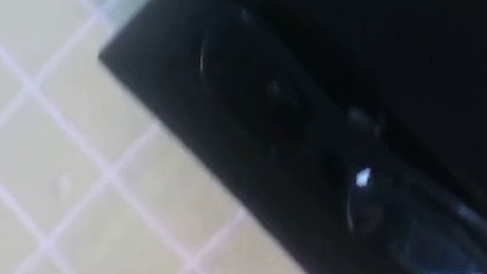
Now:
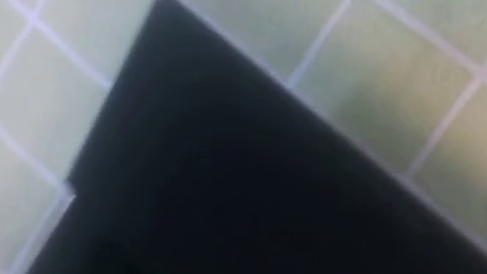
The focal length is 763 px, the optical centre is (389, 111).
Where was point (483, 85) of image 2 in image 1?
out of view
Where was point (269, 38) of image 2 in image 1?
out of view
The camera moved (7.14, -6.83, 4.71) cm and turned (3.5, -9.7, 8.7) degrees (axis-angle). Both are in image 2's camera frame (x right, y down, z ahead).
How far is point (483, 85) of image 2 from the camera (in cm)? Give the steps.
Match in image 1: out of view, so can't triangulate
Estimated depth ≈ 22.4 cm
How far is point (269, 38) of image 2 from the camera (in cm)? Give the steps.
Match in image 1: out of view, so can't triangulate
Estimated depth ≈ 24.7 cm
